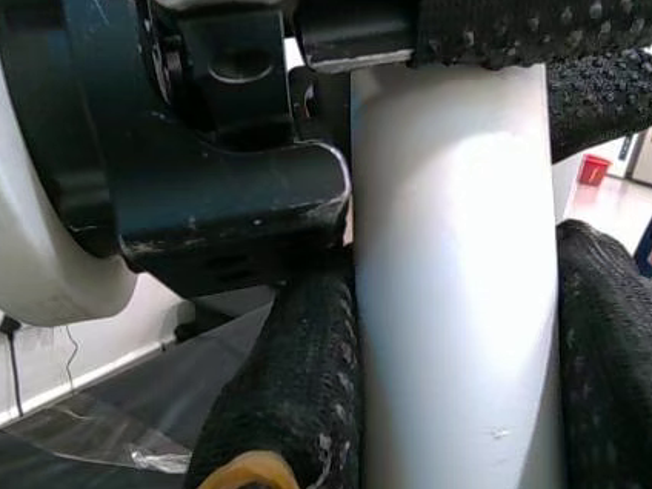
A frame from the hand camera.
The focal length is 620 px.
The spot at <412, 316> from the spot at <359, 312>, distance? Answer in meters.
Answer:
0.009 metres.
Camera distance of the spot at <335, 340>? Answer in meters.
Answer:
0.071 metres.
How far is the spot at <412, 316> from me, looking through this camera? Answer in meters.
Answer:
0.074 metres.
